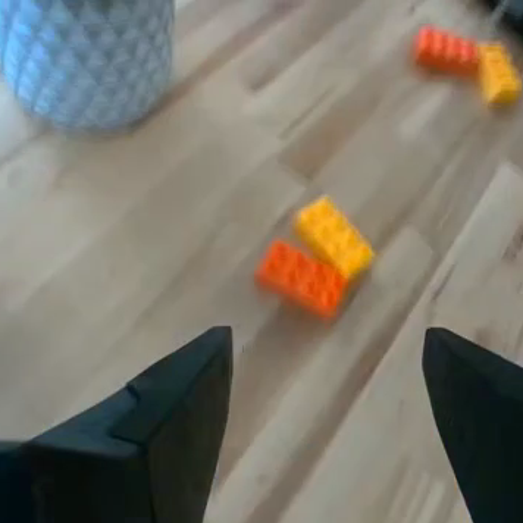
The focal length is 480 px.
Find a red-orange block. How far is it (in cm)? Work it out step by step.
Location: (444, 52)
Edge pixels: (414, 42), (478, 64)
Span in pixels = √((478 - 414)² + (64 - 42)²) = 68 px
True span ≈ 7.4 cm
Depth = focal length × true span / span in pixels = 480 × 7.4 / 68 = 52.2 cm
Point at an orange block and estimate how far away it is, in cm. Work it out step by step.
Location: (291, 273)
Edge pixels: (263, 258), (341, 299)
Span in pixels = √((341 - 263)² + (299 - 258)²) = 88 px
True span ≈ 6.5 cm
Depth = focal length × true span / span in pixels = 480 × 6.5 / 88 = 35.5 cm
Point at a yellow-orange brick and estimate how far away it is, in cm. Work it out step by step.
Location: (500, 81)
Edge pixels: (479, 75), (516, 72)
Span in pixels = √((516 - 479)² + (75 - 72)²) = 37 px
True span ≈ 3.8 cm
Depth = focal length × true span / span in pixels = 480 × 3.8 / 37 = 49.3 cm
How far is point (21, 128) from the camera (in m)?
0.362
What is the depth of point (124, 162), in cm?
37.4
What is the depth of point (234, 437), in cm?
31.5
